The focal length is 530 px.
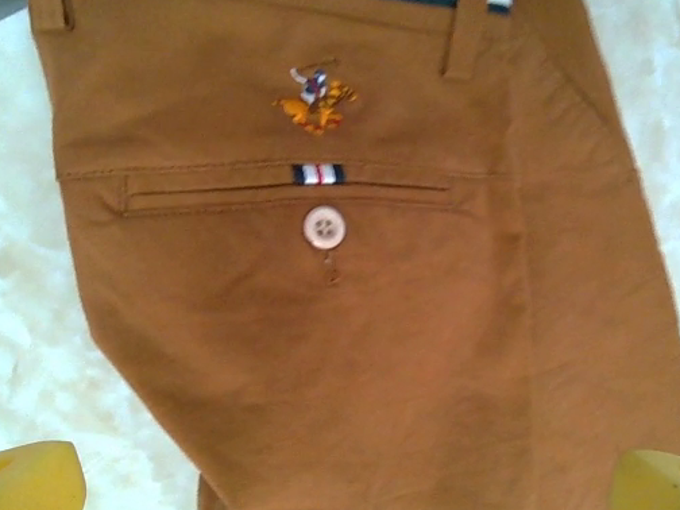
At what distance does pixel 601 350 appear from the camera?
0.939ft

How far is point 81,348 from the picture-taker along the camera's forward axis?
21.7 cm

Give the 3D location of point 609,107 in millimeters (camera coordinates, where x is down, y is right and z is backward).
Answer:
(-76, 139, -274)

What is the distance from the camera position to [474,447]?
0.737 feet

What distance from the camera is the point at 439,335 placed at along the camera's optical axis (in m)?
0.219

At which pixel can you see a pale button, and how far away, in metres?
(324,227), 0.190 metres

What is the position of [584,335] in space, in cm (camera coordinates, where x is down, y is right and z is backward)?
(4.3, 13.1, -28.1)

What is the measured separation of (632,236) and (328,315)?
19.2 centimetres

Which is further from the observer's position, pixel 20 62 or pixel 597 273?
pixel 597 273

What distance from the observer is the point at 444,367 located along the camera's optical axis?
0.220 meters

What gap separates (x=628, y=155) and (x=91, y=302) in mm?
265

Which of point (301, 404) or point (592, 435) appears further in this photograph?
point (592, 435)

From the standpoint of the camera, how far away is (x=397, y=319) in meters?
0.204

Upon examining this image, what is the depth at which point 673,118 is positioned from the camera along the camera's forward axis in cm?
30.6

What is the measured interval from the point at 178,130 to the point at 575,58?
200 mm

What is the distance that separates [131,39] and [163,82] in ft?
0.061

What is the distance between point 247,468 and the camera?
0.170 metres
